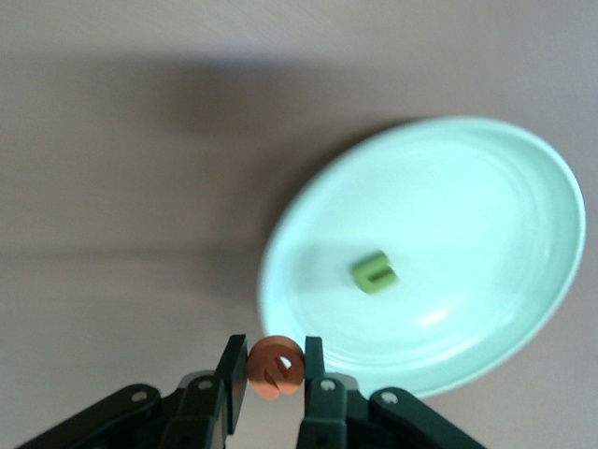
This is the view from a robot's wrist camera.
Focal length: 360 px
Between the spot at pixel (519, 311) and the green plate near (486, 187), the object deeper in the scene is the spot at pixel (519, 311).
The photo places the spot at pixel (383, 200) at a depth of 20.5 cm.
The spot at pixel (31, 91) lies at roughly 16.2 cm from the camera.
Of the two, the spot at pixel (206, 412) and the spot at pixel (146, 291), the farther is the spot at pixel (146, 291).
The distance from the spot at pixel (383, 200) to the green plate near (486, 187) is 6.3 cm.
